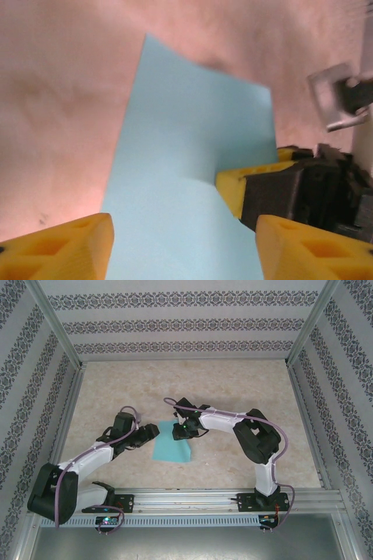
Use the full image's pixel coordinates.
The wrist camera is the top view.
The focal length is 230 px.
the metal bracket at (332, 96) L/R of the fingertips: right
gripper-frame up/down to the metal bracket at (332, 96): up 0.04m
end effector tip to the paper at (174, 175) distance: 0.09m
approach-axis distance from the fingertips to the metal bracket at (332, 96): 0.07m
